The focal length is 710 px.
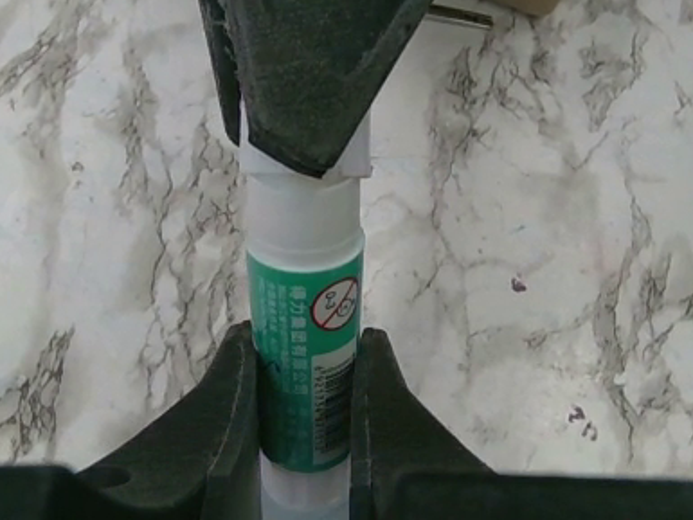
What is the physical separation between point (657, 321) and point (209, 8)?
367 millimetres

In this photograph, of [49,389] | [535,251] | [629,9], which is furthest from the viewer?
[629,9]

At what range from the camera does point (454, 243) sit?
424mm

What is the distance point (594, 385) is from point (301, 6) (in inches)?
13.80

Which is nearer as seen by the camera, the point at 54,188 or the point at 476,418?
the point at 476,418

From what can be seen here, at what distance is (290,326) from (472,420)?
292 millimetres

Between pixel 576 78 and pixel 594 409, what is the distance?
22.0cm

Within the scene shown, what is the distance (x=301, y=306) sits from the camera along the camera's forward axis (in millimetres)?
113

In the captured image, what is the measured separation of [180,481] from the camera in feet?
0.242

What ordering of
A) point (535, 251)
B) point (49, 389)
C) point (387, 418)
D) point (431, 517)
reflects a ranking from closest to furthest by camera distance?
point (431, 517)
point (387, 418)
point (49, 389)
point (535, 251)

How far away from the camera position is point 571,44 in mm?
480

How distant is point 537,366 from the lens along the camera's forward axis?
398 millimetres

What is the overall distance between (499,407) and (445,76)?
218mm

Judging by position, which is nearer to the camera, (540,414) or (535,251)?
(540,414)

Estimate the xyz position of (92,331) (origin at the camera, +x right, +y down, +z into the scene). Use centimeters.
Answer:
(-14.3, 4.1, 39.7)

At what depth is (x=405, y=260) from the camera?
419 mm

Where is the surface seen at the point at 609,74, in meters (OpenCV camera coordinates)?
(0.177, -0.125, 0.472)

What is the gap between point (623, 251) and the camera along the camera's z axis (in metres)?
0.425

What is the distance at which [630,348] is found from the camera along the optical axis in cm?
40.3

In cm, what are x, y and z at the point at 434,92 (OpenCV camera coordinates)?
(5.8, -11.0, 46.2)

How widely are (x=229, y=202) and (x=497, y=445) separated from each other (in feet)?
0.687

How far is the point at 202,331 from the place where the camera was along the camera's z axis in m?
0.399
